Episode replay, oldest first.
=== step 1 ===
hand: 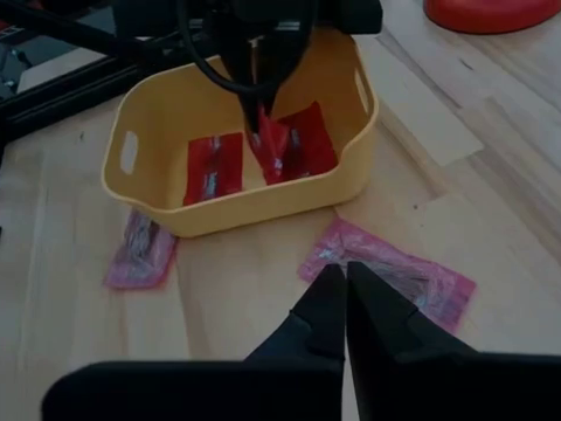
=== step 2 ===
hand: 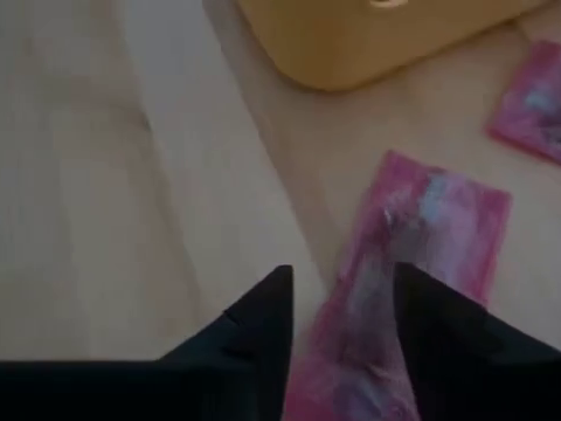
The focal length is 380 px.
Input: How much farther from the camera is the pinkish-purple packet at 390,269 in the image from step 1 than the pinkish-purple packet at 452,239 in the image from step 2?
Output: 114 mm
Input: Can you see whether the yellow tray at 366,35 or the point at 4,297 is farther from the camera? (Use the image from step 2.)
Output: The point at 4,297
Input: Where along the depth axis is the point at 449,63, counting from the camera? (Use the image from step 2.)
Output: 178 mm
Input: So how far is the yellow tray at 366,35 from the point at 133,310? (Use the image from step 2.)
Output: 138 mm
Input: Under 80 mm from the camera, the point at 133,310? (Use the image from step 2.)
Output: No
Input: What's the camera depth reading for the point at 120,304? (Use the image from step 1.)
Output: 311 mm
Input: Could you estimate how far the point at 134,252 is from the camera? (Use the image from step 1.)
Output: 333 mm
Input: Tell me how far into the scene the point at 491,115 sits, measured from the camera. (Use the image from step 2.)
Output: 165 mm
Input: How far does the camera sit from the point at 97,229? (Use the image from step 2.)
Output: 168 mm
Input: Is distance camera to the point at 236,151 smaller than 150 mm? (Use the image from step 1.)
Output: No
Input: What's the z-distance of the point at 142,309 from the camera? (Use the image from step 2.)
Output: 153 mm
